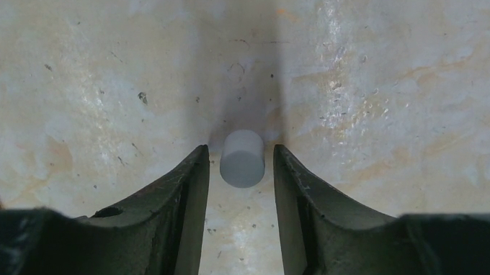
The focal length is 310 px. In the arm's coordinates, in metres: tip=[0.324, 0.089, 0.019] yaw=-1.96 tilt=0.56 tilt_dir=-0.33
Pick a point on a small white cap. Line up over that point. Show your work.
Small white cap: at (241, 163)
Spot straight below the gripper: (241, 150)
Gap right in the image ≈ 0.001 m
Gap up in the image ≈ 0.000 m
Image right, in the arm's axes = (cos(yaw), sin(yaw)) = (cos(-1.96), sin(-1.96)) = (-0.379, -0.925)
Image up, in the arm's axes = (-sin(yaw), cos(yaw)) = (0.925, -0.379)
Move = gap right × image right + gap up × image up = 0.001 × (-0.379, -0.925) + 0.000 × (0.925, -0.379) = (0.000, -0.001) m
Goal = tip + move = (0.324, 0.089) + (0.000, -0.001) = (0.324, 0.088) m
Distance to move = √(0.000² + (-0.001)²) = 0.001 m
Lined up before the move (within 0.02 m)? 0.001 < 0.02, so yes
